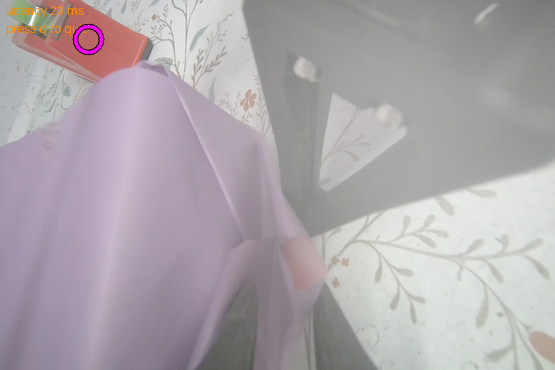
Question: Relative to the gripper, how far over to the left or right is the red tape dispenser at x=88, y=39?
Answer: left: 0.173m

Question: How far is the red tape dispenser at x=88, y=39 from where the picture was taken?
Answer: 0.200m

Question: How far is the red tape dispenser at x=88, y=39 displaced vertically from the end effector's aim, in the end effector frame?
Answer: up: 0.092m

